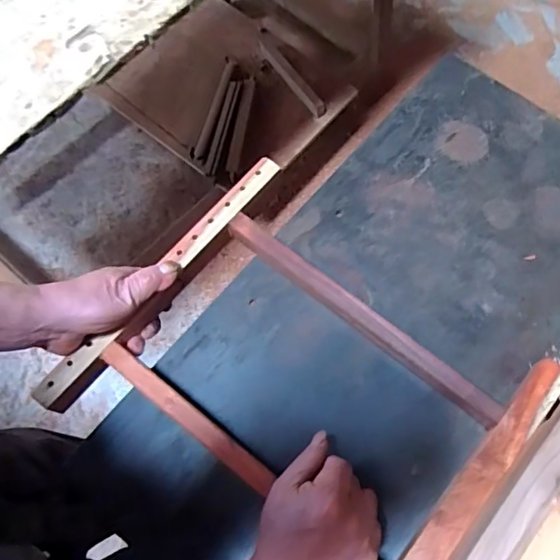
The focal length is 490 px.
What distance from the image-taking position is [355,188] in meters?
0.566

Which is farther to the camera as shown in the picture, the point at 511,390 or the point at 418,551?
the point at 511,390

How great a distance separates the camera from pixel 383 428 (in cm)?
46.2

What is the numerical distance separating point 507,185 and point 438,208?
0.086 m

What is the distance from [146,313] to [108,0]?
0.541 meters

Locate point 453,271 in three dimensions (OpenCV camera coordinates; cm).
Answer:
(18.6, -0.8, 51.2)

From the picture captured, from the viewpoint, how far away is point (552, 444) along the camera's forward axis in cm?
35.5

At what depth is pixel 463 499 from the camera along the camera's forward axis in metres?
0.391

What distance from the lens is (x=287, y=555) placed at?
1.158 feet

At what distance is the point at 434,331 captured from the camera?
1.594 feet

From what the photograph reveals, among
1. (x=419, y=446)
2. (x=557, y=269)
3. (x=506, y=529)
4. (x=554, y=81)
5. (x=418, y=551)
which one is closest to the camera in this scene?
(x=506, y=529)

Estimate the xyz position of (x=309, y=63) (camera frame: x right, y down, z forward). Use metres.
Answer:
(0.102, -0.634, 1.589)

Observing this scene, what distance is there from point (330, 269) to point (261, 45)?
3.594 feet

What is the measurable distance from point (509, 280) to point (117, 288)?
38.9cm

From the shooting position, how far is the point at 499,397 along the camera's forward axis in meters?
0.453

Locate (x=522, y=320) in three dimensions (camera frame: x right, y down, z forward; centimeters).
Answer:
(25.1, 4.2, 48.1)

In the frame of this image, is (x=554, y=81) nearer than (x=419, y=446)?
No

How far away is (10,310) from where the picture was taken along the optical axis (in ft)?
1.430

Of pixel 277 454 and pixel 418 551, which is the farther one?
pixel 277 454

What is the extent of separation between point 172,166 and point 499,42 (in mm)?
1157

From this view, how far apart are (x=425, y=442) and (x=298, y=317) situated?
0.589 feet

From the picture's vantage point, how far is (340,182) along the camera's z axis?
0.572m

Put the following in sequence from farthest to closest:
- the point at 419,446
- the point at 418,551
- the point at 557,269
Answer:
1. the point at 557,269
2. the point at 419,446
3. the point at 418,551
